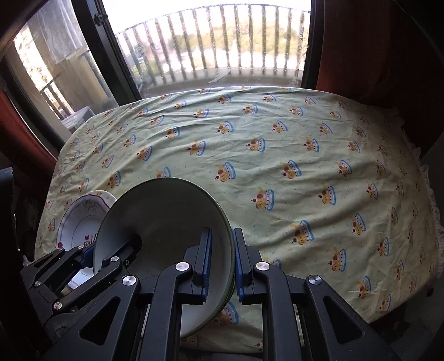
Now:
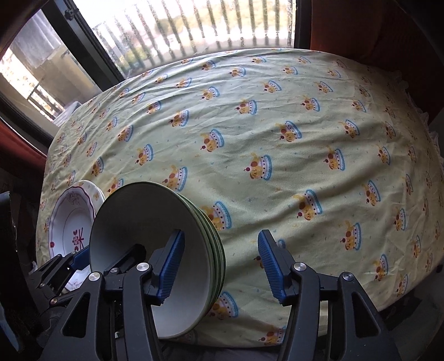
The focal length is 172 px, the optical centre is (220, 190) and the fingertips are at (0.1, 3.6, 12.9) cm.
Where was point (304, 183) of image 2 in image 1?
[300, 215]
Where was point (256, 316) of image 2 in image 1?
[254, 324]
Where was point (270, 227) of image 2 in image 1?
[270, 249]
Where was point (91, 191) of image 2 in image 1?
[110, 202]
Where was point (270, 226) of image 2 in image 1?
[270, 249]
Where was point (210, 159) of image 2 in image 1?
[223, 189]
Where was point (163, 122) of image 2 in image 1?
[181, 149]
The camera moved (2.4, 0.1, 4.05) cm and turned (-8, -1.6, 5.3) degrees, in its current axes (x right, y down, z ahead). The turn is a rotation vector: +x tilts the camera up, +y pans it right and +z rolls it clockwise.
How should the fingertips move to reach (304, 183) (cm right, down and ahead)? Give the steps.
Same point in image 1: (300, 215)
Lens distortion: small
With the camera's turn undone = (300, 215) rotated by (8, 1.6, -5.3) degrees = (306, 183)
Parallax in x = 306 - 304 = 2 px, too small to triangulate
Depth by eye ≈ 20.4 cm
Right of the camera ≈ 11.0 cm
Down from the camera ≈ -0.9 cm
From the fingertips = (right, down, depth) - fingertips = (11.0, -0.9, 20.4) - (0.1, 3.6, 12.9) = (10.9, -4.5, 7.5) cm
If I closed now, would that point be between the fingertips? no
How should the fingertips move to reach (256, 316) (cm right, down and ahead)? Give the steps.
Same point in image 1: (254, 324)
Lens distortion: too large to triangulate
Depth by eye ≈ 16.1 cm
Right of the camera ≈ 4.3 cm
Down from the camera ≈ 15.1 cm
From the fingertips = (right, down, depth) - fingertips = (4.3, 15.1, 16.1) - (0.1, 3.6, 12.9) = (4.2, 11.5, 3.2) cm
If I closed now, would that point be between the fingertips? no
